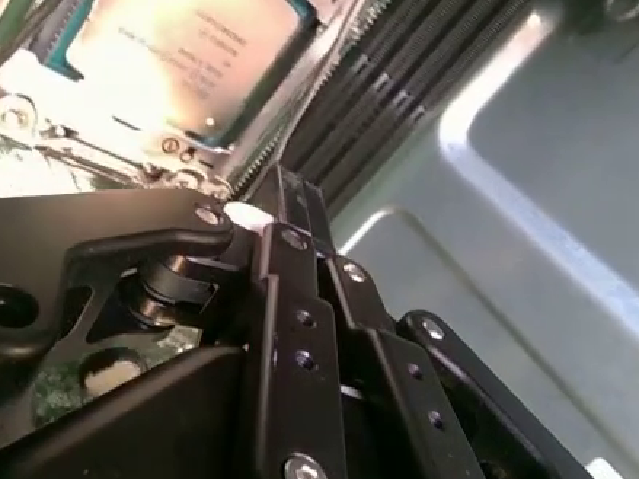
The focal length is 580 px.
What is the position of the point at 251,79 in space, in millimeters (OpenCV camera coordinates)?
(-17, -39, 137)

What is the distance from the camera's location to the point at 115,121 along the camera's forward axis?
127 millimetres

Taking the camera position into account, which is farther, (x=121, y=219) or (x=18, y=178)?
(x=18, y=178)

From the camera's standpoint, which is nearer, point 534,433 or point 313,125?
point 534,433

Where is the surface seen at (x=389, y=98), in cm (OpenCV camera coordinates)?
(2.1, -4.2, 17.2)

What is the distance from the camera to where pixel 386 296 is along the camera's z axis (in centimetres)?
18.6

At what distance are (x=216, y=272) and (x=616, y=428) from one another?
0.100 meters

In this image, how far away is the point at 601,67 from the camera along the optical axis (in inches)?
6.54

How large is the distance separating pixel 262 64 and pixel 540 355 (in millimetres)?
101

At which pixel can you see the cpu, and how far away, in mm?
[182,28], 120 mm

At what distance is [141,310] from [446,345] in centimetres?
5.8

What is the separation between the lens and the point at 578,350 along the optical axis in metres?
0.148

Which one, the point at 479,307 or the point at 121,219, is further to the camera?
the point at 479,307

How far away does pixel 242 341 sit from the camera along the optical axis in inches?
3.72

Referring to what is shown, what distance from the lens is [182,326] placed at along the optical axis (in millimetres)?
108

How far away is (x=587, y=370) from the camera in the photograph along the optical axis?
0.146 m

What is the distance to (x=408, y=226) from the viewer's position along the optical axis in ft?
0.615

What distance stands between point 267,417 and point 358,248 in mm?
131
